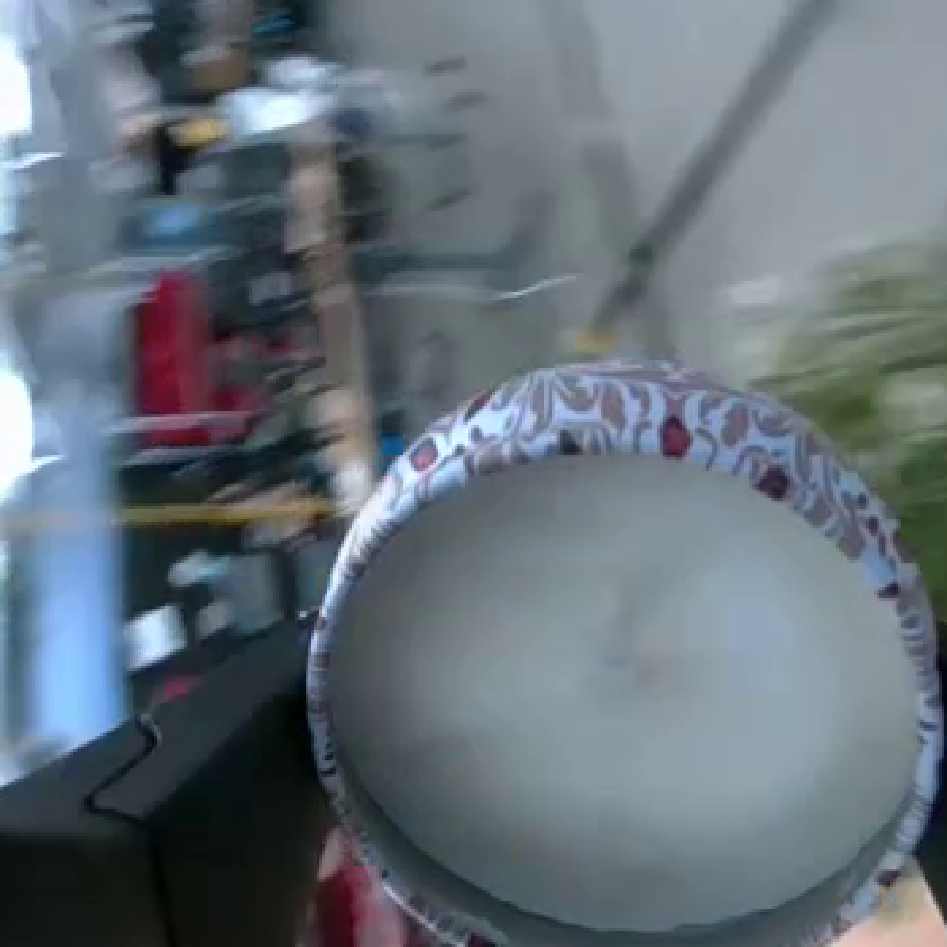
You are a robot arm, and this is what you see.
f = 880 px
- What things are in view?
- Patterned round container, black object, blurred clutter, greenery, fingertips
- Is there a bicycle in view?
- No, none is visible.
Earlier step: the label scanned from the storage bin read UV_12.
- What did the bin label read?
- The bin label read UV_12.
- How far is the patterned tin at (620, 664) from the end of the gripper fingers?
- Roughly 1.6 centimeters
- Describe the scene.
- A round container with a floral-patterned rim and a pale, smooth inside is held up close to the camera. Behind it is a blurred, cluttered background with red, white and dark items on the left and something green on the right. A black object sits at the lower left.
